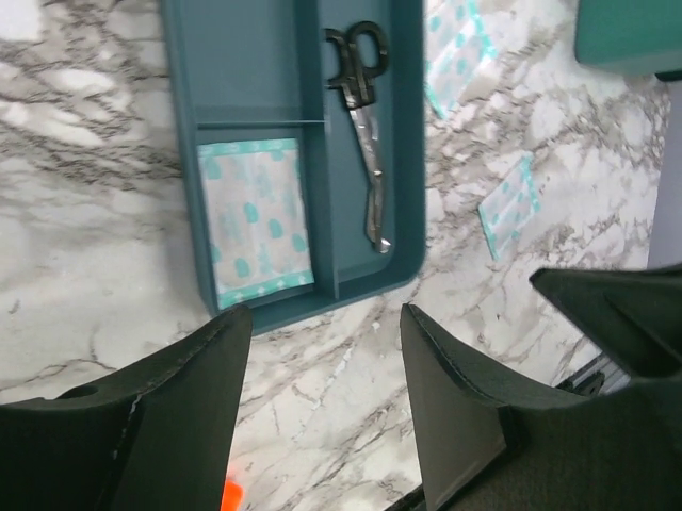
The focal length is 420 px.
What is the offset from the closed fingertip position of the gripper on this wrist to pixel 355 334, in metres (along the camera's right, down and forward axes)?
(0.015, 0.035, 0.155)

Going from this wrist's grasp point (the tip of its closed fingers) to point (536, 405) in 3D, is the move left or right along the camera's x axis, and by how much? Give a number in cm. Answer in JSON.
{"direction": "right", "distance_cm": 3.5}

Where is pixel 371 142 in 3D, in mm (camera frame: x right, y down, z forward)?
(18, -79, 277)

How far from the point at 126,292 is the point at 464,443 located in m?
0.18

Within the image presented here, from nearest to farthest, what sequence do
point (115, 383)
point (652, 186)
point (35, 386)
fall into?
point (115, 383)
point (35, 386)
point (652, 186)

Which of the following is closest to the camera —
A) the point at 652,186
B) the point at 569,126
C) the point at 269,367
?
the point at 269,367

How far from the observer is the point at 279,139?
0.782 ft

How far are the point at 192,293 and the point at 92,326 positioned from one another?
0.05 metres

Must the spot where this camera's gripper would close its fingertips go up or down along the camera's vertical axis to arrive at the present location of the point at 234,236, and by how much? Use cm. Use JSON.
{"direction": "up", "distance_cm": 3.2}

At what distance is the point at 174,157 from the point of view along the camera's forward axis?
206 mm

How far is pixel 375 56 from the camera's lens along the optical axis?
0.885 ft

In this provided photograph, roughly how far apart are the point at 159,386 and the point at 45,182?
0.15 meters

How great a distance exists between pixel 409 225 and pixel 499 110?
6.16 inches

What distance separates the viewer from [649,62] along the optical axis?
0.42 m

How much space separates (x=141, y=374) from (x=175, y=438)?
15mm

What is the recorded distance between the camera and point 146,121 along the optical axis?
0.20m

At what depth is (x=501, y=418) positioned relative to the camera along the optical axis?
0.06 m

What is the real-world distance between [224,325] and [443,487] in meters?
0.07

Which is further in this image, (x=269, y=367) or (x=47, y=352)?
(x=269, y=367)

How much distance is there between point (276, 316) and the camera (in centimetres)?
23.5

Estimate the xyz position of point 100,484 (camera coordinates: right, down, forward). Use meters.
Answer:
(-0.036, 0.033, 0.061)

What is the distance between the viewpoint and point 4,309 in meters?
0.17

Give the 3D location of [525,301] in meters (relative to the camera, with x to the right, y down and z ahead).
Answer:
(0.199, 0.045, 0.458)

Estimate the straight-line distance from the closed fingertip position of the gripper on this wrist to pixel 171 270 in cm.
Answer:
10.7

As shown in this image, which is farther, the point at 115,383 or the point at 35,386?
the point at 35,386

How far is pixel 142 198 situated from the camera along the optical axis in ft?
0.66

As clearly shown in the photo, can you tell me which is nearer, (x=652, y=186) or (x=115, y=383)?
(x=115, y=383)
